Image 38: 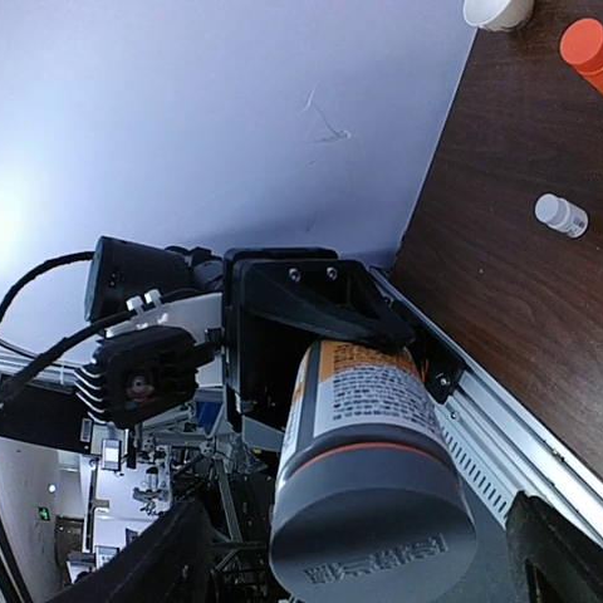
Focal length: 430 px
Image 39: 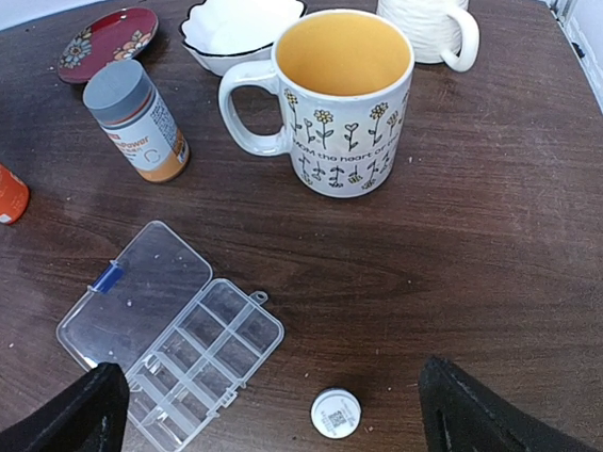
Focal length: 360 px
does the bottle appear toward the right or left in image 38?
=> Right
